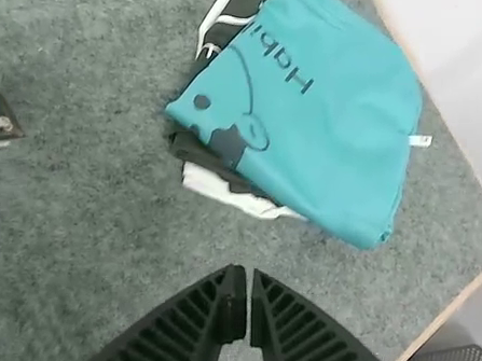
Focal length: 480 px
Question: Test: the folded teal shirt at pixel [322, 124] width greater than 0.2m?
Answer: no

Question: depth from camera for the folded teal shirt at pixel [322, 124]
In metres, please.
Answer: 0.310m

Question: In this picture, how far from the camera is the small white tag at pixel [419, 141]? In metres, please.
Answer: 0.323m

Question: What's the distance from my viewpoint to the grey felt table cover at pixel [86, 221]? In metres, please.
Answer: 0.268m

